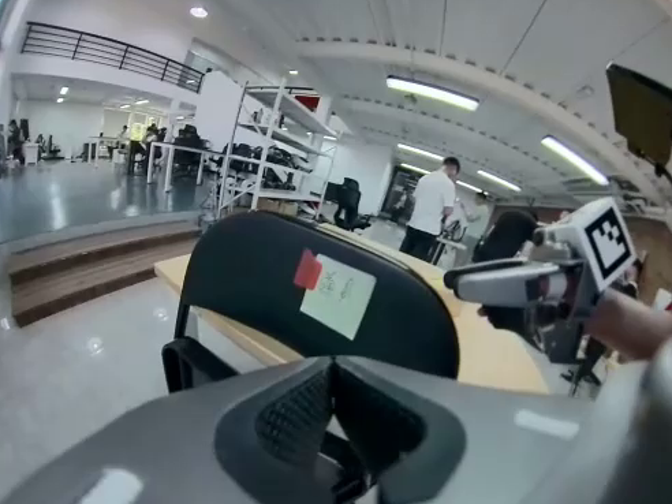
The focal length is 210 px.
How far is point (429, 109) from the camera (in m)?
3.104
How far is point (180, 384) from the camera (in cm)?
31.5
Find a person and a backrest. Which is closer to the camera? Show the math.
Person: pixel (435, 200), depth ≈ 197.5 cm
Backrest: pixel (396, 323), depth ≈ 21.3 cm
Compare the depths: 21.3 < 197.5
Closer to the camera: backrest
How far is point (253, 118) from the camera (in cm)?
210.6
